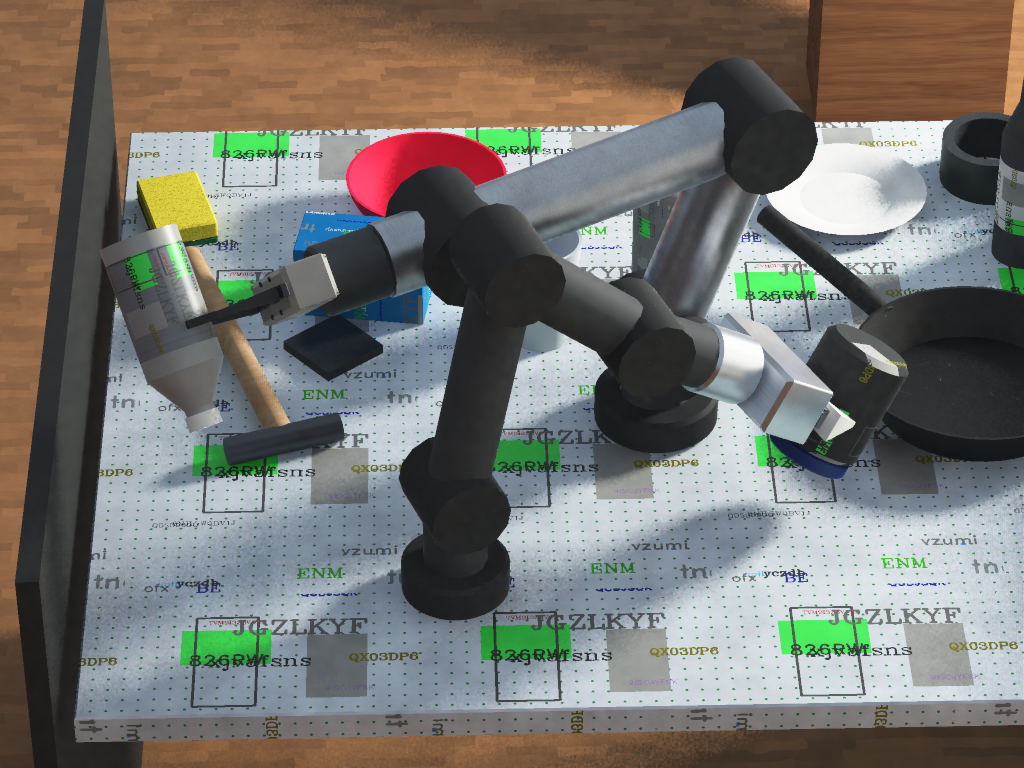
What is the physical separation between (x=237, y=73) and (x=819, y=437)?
2.064 metres

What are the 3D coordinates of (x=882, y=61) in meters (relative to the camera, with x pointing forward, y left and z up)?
(5.102, -0.502, 0.437)

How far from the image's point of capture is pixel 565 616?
3324 millimetres

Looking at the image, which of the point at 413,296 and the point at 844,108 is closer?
the point at 413,296

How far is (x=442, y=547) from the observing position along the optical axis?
10.709 feet

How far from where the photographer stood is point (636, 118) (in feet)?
17.000

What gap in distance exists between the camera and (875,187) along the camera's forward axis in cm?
384.6

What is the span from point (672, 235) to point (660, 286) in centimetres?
4.9

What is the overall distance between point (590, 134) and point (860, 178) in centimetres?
28.9

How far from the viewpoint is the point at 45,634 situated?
3156 mm

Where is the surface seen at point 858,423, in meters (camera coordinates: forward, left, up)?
(3.376, -0.311, -0.035)

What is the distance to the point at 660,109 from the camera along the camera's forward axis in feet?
17.059

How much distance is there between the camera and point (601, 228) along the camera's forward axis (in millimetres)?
3795

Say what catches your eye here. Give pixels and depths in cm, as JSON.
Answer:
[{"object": "sponge", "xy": [178, 206], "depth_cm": 378.1}]

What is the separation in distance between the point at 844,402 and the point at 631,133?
1.007 ft

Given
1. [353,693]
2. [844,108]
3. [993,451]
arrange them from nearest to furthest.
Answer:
[353,693], [993,451], [844,108]

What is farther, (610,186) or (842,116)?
(842,116)

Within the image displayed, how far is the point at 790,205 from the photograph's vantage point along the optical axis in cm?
380.8
